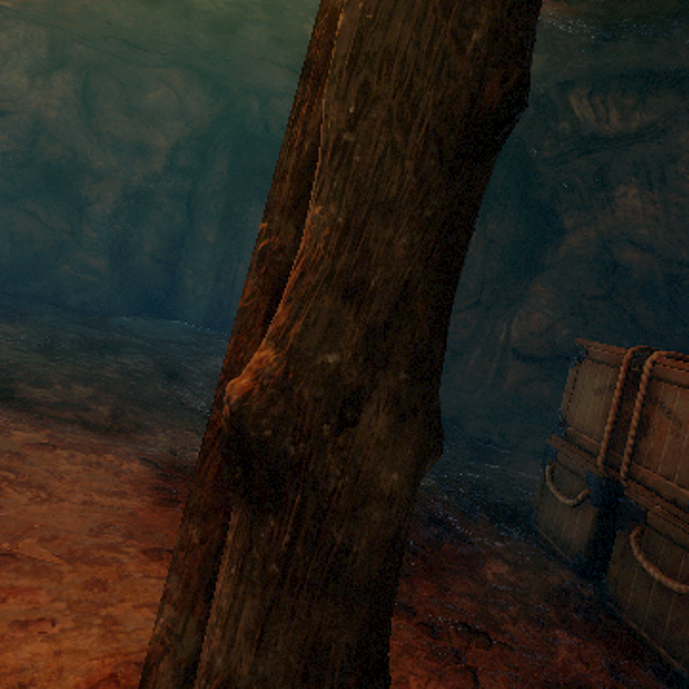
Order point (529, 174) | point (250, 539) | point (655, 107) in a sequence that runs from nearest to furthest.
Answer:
point (250, 539), point (655, 107), point (529, 174)

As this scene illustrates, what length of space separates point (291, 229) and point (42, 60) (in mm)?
11948

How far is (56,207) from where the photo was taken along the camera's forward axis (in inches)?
496

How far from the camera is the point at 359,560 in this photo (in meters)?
1.17

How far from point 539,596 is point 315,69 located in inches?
146

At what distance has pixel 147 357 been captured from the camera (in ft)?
26.1

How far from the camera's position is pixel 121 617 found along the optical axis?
271 centimetres

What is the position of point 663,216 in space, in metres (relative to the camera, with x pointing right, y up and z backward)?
(4.53, 1.83, -8.31)

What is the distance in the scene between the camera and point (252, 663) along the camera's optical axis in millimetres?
1186

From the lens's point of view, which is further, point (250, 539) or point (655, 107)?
point (655, 107)

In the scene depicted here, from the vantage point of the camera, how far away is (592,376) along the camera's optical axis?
4.86 metres

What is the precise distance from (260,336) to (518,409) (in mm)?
8722

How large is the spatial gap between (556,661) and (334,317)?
3024 millimetres

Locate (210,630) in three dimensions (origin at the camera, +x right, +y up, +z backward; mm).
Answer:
(-252, -543, -1234)

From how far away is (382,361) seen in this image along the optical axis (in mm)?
1130

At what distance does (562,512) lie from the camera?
16.1 ft

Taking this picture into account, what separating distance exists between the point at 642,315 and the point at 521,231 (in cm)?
243

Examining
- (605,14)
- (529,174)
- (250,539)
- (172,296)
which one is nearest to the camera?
(250,539)

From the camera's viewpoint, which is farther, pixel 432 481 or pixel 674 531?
pixel 432 481

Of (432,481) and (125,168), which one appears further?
(125,168)

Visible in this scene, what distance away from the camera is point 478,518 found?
5.22m

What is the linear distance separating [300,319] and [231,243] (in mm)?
13167

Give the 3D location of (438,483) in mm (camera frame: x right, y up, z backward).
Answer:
(877, -1264, -5717)
